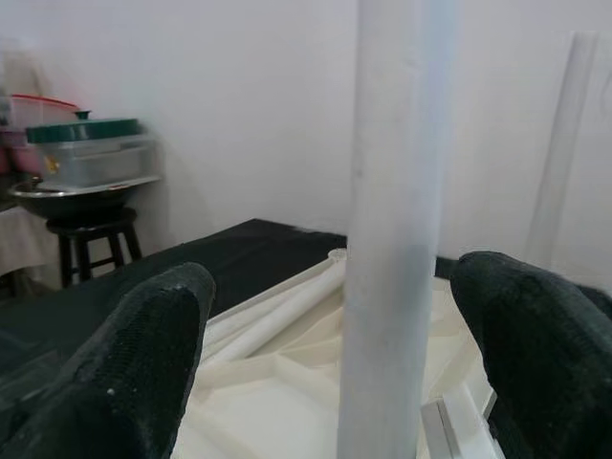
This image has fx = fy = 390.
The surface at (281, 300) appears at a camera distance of 22.3 inches.
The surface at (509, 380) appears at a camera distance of 2.9 inches.
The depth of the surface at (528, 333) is 2.8 inches.
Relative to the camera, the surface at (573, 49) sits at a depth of 21.7 inches.
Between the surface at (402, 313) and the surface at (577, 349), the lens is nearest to the surface at (577, 349).
